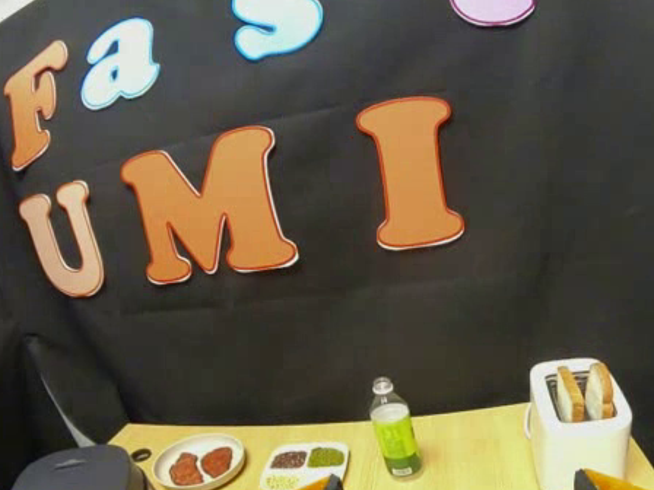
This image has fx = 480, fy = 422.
Query: Report the depth value at the spot at pixel (596,83). [mm]
Result: The estimated depth of the spot at pixel (596,83) from the camera is 710 mm.
Query: How far off is the bottle seen at (391,429) from whoever took this picture? [mm]
Result: Seen from the camera, the bottle seen at (391,429) lies at a depth of 657 mm.
Query: Which is more close to camera, the toaster seen at (581,432) or the spot at pixel (440,139)?
Result: Between the toaster seen at (581,432) and the spot at pixel (440,139), the one that comes first in depth is the toaster seen at (581,432).
